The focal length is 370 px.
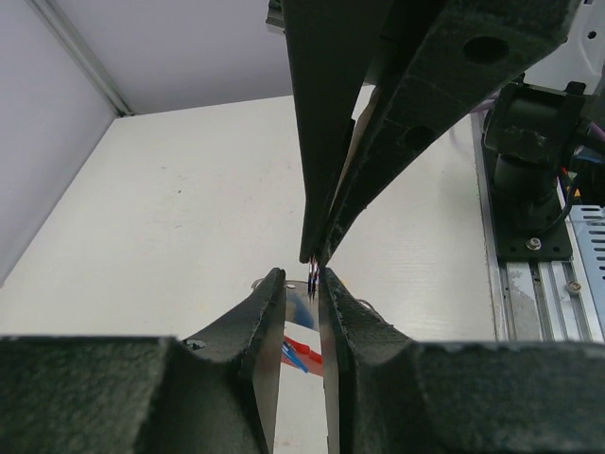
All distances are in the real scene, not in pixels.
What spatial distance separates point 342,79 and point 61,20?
0.847 metres

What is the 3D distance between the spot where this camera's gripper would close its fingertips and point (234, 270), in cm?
34.4

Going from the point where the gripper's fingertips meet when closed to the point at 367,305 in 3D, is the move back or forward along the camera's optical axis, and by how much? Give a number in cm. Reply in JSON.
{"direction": "forward", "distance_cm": 25.6}

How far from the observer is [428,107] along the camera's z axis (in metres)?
0.089

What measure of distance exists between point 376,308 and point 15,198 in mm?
631

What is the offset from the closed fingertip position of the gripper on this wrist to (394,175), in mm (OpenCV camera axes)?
(28, -35, -37)

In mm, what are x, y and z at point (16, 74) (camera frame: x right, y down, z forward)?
(-498, -272, 638)

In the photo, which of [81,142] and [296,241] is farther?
[81,142]

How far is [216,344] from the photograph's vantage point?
7.4cm

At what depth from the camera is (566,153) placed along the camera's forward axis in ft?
1.102

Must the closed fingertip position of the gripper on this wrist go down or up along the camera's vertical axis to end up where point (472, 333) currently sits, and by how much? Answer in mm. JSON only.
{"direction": "down", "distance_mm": 82}

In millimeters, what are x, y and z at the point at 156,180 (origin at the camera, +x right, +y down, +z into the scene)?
(-252, -87, 634)

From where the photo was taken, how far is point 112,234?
1.913ft

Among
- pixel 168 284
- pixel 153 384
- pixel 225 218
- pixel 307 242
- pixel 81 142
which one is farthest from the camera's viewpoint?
pixel 81 142

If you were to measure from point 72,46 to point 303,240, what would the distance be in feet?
2.705

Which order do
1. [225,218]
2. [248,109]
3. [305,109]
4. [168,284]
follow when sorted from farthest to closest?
[248,109] > [225,218] > [168,284] > [305,109]

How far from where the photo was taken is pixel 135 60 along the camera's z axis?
2.450 feet

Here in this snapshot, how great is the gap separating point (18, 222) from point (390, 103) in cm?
74.4

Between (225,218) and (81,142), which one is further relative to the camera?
(81,142)

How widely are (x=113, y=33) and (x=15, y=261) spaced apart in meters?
0.456

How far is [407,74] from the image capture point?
0.269ft

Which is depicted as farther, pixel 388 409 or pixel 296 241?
pixel 296 241

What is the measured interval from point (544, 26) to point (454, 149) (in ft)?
1.552

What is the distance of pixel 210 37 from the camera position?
678 millimetres

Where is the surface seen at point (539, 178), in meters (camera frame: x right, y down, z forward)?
(0.243, -0.054, 0.377)

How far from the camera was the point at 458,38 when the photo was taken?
0.069 metres

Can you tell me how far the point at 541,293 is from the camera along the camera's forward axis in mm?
367
